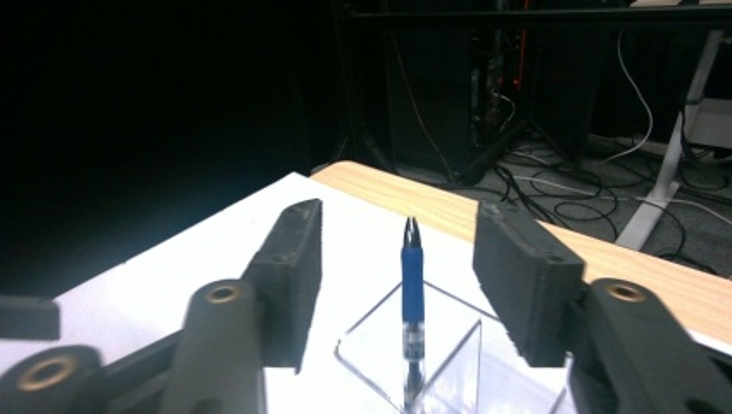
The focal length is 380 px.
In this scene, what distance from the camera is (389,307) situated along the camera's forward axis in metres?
0.188

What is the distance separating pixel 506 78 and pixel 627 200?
751 millimetres

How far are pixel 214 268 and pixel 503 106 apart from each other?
1.697 meters

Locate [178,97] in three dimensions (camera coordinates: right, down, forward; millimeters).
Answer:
(-537, -314, 1076)

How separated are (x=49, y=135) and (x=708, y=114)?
185.4 cm

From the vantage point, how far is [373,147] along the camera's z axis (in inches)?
59.34

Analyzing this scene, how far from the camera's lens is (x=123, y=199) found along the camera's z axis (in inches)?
40.83

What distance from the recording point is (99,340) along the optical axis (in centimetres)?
32.6

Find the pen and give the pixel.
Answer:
(413, 288)

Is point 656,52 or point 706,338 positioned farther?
point 656,52

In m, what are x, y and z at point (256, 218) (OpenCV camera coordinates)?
(-0.133, 0.015, 0.460)

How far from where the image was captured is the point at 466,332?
0.177 meters

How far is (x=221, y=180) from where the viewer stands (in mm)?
1264

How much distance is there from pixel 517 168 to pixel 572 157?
12.92 inches

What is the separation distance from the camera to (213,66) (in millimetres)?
1128

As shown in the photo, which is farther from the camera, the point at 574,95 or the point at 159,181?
the point at 574,95

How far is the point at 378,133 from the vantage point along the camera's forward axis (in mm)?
1558

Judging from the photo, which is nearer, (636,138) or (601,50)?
(601,50)
